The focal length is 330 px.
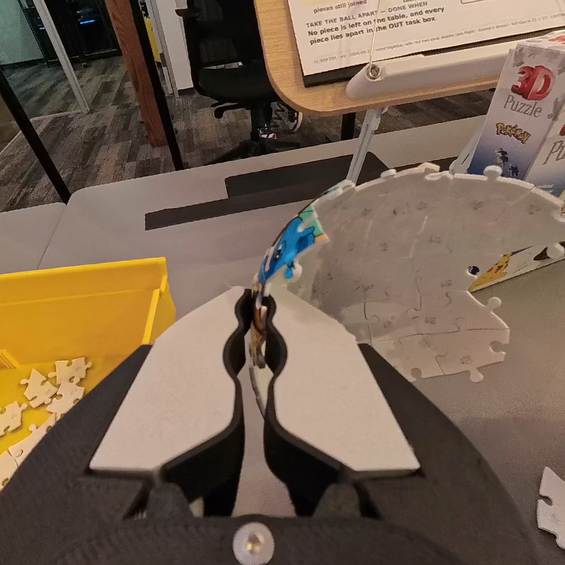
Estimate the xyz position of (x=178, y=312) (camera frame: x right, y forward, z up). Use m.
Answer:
(-0.115, 0.348, -0.034)

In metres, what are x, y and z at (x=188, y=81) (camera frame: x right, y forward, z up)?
(-0.966, 3.456, 1.973)

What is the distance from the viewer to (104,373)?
0.292 metres

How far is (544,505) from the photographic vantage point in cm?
20.6

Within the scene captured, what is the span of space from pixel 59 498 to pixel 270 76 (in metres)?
0.325

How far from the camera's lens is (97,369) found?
0.969 feet

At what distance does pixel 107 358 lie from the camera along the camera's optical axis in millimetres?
303

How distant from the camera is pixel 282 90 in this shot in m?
0.299

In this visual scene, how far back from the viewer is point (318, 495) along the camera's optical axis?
0.217 feet

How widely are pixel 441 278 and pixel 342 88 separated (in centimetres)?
21.1

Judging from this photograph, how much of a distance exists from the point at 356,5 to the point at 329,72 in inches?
2.35

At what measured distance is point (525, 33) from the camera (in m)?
0.321

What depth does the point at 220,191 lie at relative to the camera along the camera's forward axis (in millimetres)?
545

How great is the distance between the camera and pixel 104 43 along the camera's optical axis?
517.7 centimetres

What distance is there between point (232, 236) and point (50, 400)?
27.8 cm

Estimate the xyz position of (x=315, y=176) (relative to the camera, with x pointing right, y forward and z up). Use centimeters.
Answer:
(4.8, 55.7, 16.4)
